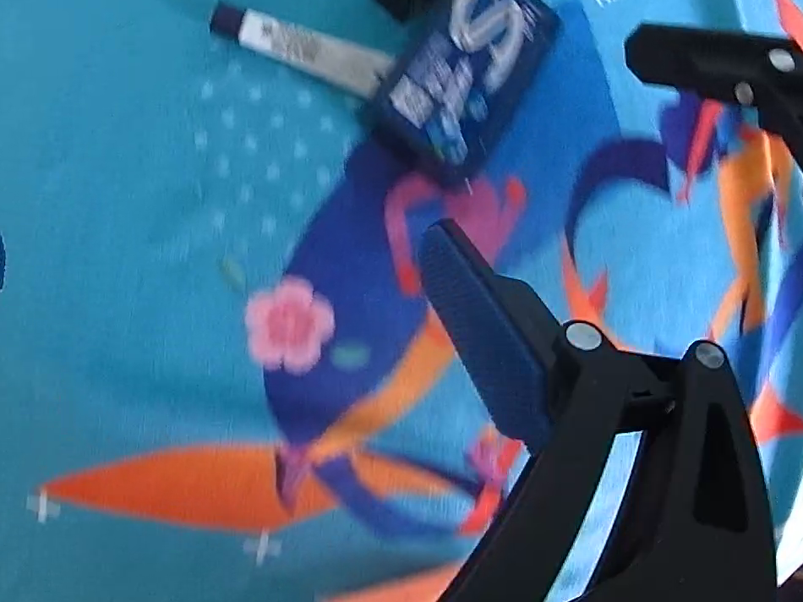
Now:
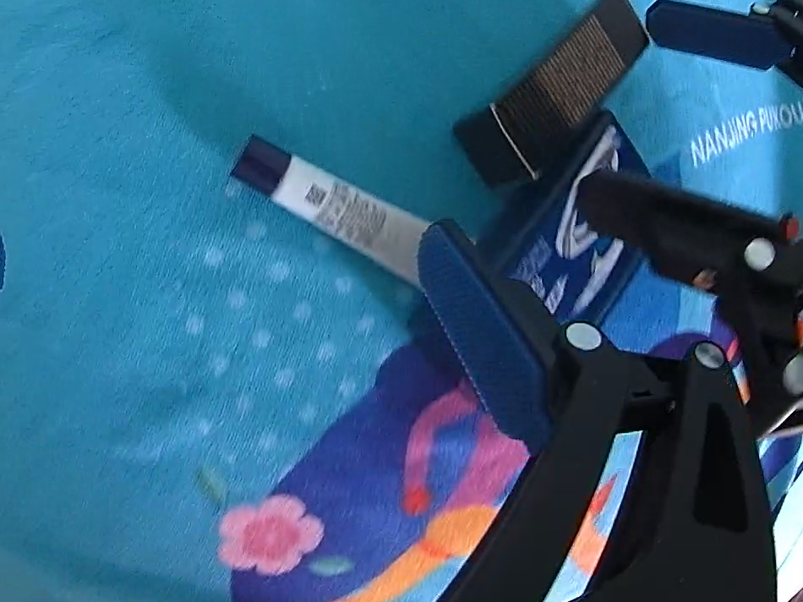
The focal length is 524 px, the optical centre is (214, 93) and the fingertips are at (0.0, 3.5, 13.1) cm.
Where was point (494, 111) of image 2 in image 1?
out of view
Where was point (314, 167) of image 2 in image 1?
[262, 14]
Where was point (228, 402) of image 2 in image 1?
[234, 195]
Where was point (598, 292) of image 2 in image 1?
[509, 73]
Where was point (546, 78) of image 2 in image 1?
out of view
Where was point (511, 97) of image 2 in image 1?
out of view
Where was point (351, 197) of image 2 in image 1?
[293, 31]
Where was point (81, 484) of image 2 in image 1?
[126, 295]
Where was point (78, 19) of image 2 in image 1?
out of view
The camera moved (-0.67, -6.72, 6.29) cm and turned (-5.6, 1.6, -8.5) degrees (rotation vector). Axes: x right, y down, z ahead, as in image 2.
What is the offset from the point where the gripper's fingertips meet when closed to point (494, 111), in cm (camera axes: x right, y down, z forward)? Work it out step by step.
In image 1: out of view, so can't triangulate
Depth by eye ≈ 12.4 cm
Right of the camera ≈ 7.4 cm
Down from the camera ≈ 0.5 cm
Offset = (right, down, depth) - fingertips = (7.4, 0.5, 12.4) - (0.0, 3.5, 13.1) = (7.4, -3.0, -0.7) cm
Between the fingers? no
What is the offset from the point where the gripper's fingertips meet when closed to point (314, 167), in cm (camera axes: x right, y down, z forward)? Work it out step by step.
In image 1: (262, 14)
Lens distortion: small
Without the rotation = (262, 14) rotated by (5.6, -1.6, 8.5) degrees = (263, -32)
Disparity in y = -32 - 167 = -199 px
Pixels from centre = -32 - 93 = -125 px
Depth = (focal length × move down - pixels from centre × move ahead) / disparity = (524 × (-6.72) - (-125) × 6.29) / (-199) = (-3521.28 - (-786.25)) / (-199) = -2735.03 / (-199) = 13.7 cm
Right of the camera = (x - centre x) × depth / focal length = (314 - 214) × 13.7 / 524 = 2.6 cm
Down from the camera = (y - centre y) × depth / focal length = (167 - 93) × 13.7 / 524 = 1.9 cm
Offset = (right, down, depth) - fingertips = (2.6, 1.9, 13.7) - (0.0, 3.5, 13.1) = (2.6, -1.6, 0.6) cm
Between the fingers? maybe
